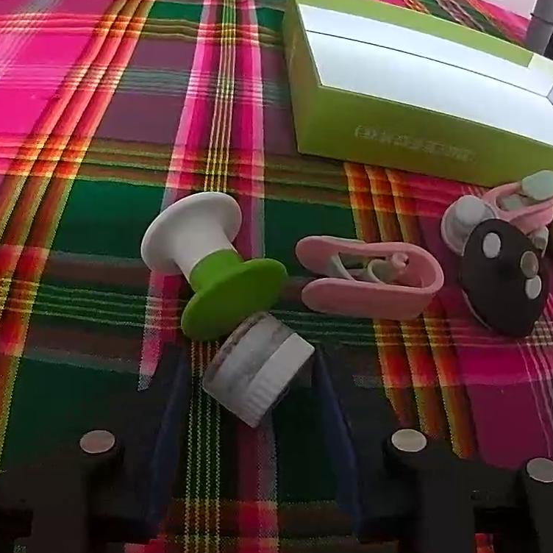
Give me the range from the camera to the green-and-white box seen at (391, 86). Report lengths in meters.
Approx. 0.257 meters.

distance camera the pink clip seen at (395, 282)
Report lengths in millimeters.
Approx. 150 millimeters.

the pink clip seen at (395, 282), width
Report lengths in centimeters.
Approx. 2.4 centimeters.

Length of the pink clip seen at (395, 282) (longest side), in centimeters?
Approx. 4.2 centimeters.

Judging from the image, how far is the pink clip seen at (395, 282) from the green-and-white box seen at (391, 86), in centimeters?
Approx. 15.7 centimeters.

